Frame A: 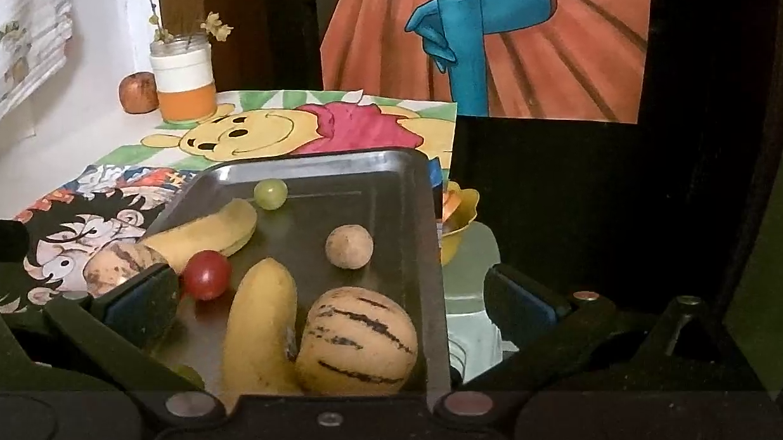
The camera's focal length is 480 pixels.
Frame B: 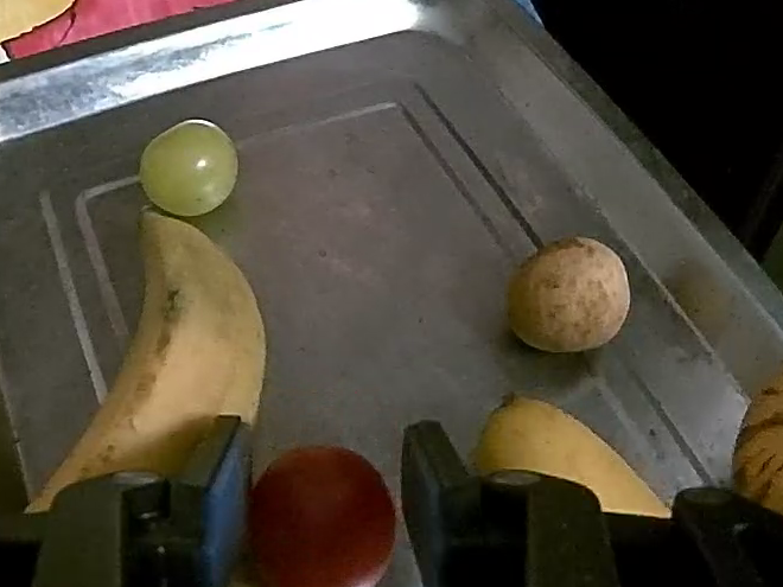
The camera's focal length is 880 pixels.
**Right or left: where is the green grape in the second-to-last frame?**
left

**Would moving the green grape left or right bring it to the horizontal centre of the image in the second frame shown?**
right

